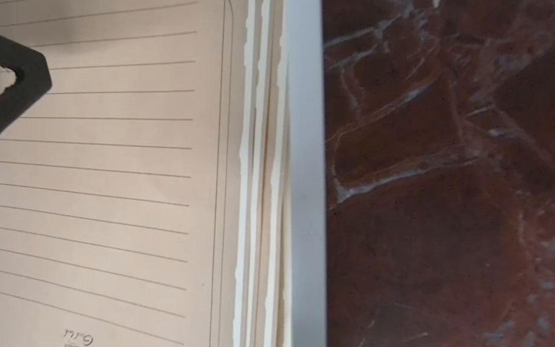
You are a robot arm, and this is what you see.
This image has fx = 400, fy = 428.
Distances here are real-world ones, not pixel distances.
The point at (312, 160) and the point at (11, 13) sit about 8 inches from each other.
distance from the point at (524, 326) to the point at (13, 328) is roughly 10 inches
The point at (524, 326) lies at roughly 6 inches from the camera.
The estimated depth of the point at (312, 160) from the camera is 4 inches.
